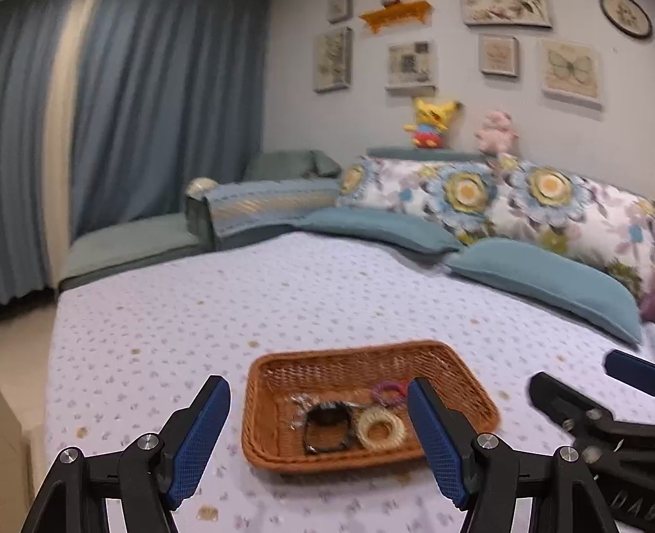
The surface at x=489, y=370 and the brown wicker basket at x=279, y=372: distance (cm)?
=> 36.5 centimetres
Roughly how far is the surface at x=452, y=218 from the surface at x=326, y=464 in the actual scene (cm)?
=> 96.9 centimetres
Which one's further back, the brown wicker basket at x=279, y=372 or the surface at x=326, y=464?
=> The brown wicker basket at x=279, y=372
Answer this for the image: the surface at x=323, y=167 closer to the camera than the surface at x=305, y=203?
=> Nope
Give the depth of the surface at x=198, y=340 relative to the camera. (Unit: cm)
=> 51.1 centimetres
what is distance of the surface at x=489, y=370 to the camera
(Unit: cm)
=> 45.6 centimetres
